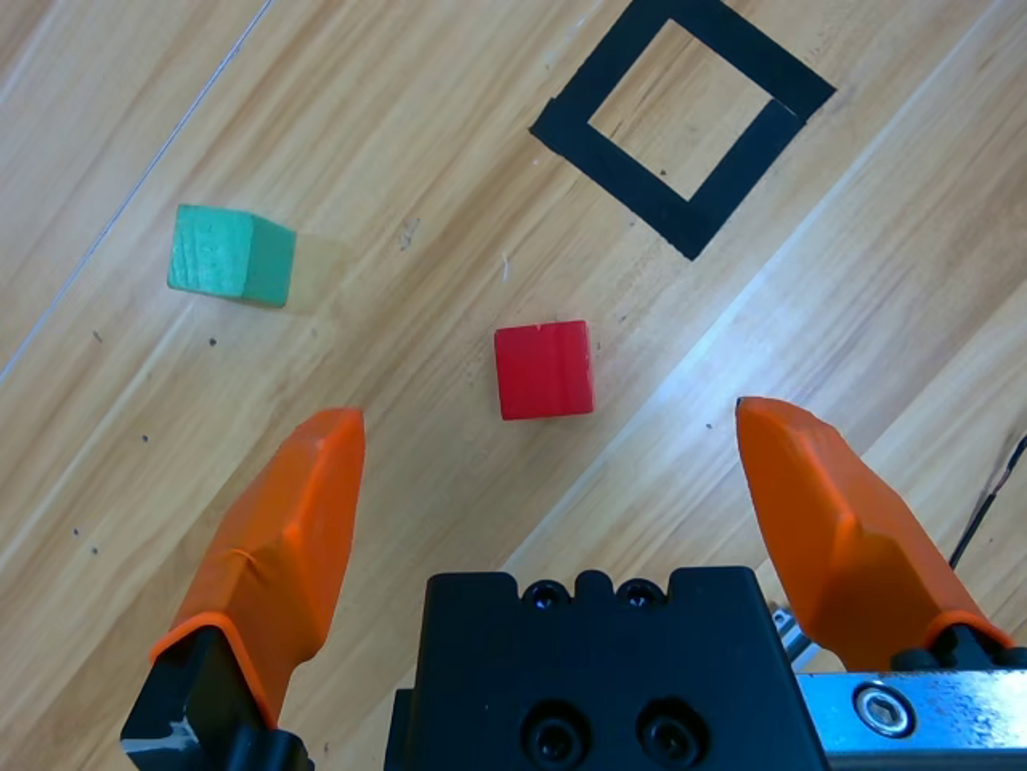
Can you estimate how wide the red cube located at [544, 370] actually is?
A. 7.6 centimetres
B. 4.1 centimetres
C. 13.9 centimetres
B.
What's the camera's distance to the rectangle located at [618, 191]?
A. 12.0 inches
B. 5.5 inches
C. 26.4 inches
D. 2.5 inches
A.
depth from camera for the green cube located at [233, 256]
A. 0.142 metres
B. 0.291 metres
B.
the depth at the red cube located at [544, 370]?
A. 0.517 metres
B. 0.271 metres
B.
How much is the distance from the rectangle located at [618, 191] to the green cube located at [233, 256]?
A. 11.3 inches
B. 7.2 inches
B.
